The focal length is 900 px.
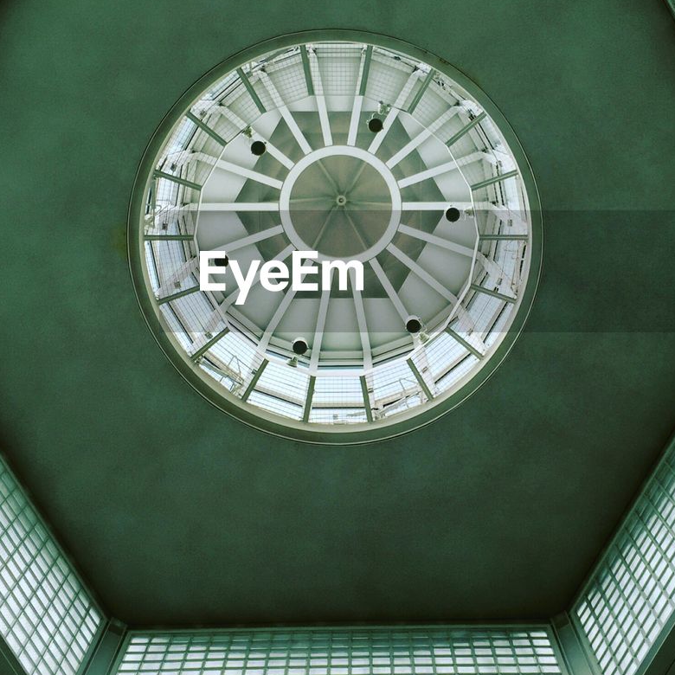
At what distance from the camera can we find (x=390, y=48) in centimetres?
1529

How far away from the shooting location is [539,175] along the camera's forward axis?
51.8 ft

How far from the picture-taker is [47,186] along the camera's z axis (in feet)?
51.0

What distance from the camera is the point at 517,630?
1776 cm

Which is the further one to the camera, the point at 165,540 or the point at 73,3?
the point at 165,540

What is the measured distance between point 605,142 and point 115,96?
8481 mm

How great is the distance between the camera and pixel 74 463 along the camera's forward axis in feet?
56.0

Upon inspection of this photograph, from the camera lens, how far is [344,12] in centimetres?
1492

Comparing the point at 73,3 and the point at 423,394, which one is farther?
the point at 423,394

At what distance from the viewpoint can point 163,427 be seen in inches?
674

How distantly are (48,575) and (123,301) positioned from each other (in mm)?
5118

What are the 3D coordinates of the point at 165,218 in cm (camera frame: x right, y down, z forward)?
(-344, -238, 1786)

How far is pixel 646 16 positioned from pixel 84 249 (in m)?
10.4

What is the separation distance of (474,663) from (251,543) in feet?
15.1

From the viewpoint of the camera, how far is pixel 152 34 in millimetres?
14801

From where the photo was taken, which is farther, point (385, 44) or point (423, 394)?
point (423, 394)

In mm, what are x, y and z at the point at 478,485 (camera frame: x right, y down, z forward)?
(2679, 2778, 17402)

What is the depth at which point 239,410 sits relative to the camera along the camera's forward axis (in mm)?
16999

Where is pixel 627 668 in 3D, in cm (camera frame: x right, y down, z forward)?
(460, 522, 1480)

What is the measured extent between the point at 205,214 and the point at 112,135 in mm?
4178

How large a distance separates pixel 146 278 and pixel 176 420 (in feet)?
9.01
